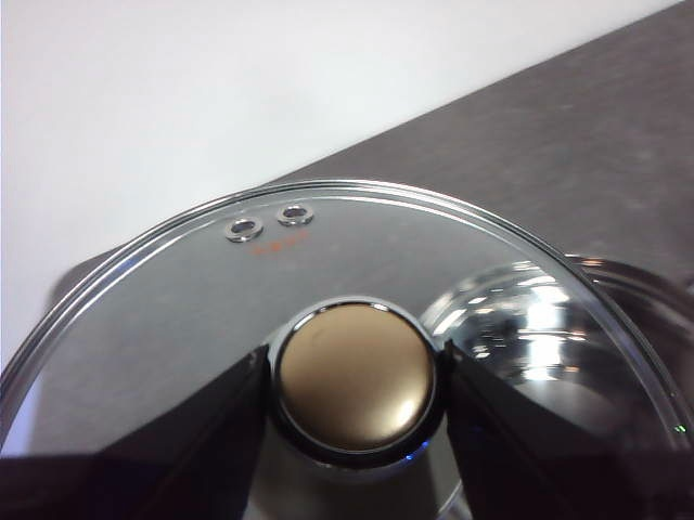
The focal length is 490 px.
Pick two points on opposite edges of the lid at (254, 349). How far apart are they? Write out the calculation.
Physical span ≈ 20.9 cm
Edge pixels: (20, 349), (652, 349)
Apparent span = 652 − 20 = 632 px
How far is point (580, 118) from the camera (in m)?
0.727
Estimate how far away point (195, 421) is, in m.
0.090
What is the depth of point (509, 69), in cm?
84.8
